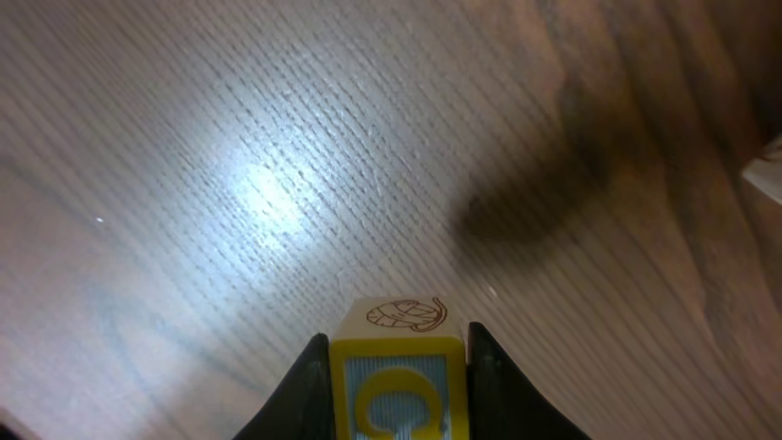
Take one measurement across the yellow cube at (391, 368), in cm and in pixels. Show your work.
Real size ≈ 2.8 cm
Edge pixels: (331, 368), (464, 368)
Apparent size = 464 - 331 = 133 px
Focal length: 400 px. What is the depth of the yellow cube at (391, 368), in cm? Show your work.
Depth = focal length · real size / apparent size = 400 · 2.8 / 133 = 8.4 cm
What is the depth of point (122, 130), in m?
0.160
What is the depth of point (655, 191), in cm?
12.9
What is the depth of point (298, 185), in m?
0.154
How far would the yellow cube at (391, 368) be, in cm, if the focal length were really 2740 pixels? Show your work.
Depth = focal length · real size / apparent size = 2740 · 2.8 / 133 = 57.7 cm
